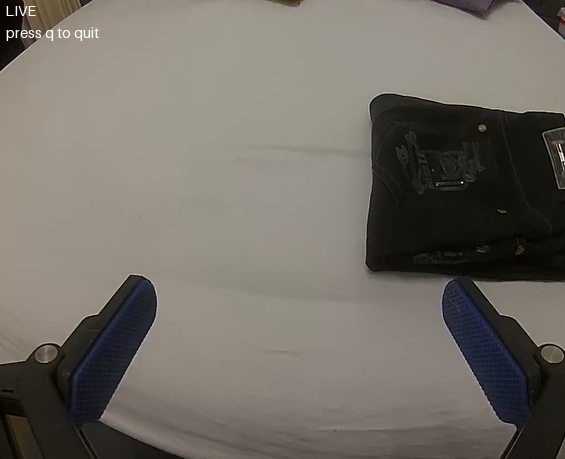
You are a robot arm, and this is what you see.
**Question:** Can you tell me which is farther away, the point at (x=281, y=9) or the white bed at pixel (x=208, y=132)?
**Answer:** point at (x=281, y=9)

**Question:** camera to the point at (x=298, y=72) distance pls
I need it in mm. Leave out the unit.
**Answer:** 534

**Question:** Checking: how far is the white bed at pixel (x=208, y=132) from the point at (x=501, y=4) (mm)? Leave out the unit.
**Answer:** 1045

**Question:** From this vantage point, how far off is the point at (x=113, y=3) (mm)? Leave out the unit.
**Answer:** 1008

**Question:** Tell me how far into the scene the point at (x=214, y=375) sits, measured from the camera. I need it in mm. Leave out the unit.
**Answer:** 261

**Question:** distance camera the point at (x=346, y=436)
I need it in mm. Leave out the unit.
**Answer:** 225

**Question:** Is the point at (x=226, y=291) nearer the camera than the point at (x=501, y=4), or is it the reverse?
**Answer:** point at (x=226, y=291)

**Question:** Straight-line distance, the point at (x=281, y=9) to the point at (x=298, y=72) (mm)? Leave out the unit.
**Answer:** 346

